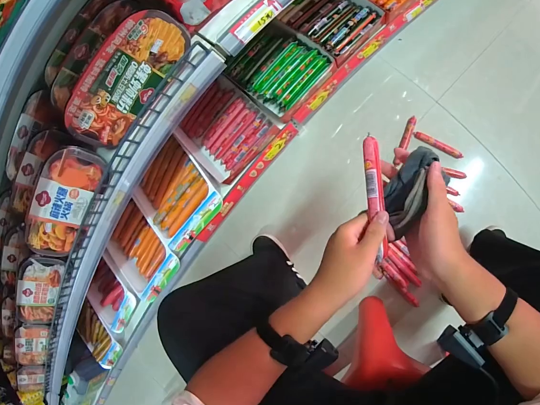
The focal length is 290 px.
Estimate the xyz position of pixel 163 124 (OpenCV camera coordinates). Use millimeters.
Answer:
(-182, -131, 462)

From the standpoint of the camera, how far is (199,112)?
2.665 ft

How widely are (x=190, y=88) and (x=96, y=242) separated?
347mm

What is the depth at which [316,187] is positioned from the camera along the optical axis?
899 mm

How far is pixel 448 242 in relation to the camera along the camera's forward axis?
0.892ft

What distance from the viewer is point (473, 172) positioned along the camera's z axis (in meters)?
0.75

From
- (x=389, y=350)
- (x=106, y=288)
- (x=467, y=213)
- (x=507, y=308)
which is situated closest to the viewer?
(x=507, y=308)

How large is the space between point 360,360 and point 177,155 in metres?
0.71

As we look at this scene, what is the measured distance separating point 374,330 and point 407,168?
51.6cm

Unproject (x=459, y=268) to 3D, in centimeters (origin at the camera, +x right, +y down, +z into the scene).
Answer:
(20.5, 7.0, 26.6)

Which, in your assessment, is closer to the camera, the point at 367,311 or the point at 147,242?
the point at 367,311

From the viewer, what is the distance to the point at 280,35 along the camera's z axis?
2.277ft

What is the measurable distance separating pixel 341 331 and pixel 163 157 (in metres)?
0.76

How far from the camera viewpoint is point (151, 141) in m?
0.47

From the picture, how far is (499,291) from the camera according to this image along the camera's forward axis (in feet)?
0.82

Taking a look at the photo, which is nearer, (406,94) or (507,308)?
(507,308)

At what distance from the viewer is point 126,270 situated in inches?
33.54

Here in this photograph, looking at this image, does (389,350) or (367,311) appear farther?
(367,311)

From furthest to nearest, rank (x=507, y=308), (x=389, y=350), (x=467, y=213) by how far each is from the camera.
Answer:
1. (x=467, y=213)
2. (x=389, y=350)
3. (x=507, y=308)

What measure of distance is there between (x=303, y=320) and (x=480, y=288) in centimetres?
21.3

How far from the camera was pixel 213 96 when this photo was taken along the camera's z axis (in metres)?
0.80

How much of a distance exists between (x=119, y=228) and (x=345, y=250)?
0.80m

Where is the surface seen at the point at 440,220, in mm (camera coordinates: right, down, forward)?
(182, 18, 278)
